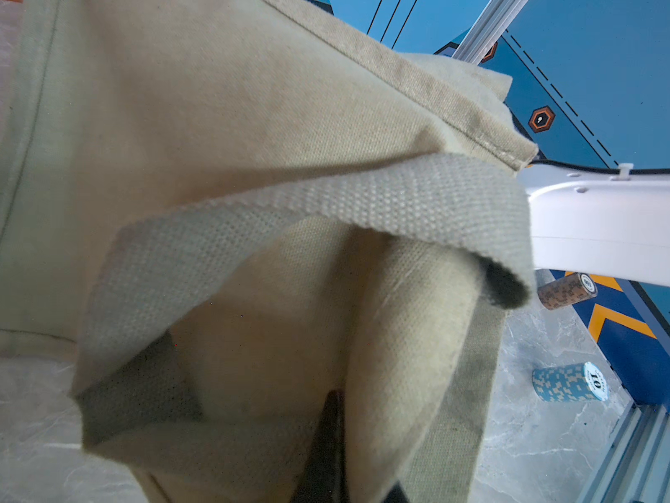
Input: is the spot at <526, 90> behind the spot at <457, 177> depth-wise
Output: yes
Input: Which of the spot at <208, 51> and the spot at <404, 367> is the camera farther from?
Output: the spot at <208, 51>
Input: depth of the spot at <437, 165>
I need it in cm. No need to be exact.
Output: roughly 7 centimetres
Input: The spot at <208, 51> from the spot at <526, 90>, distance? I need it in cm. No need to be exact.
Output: roughly 67 centimetres
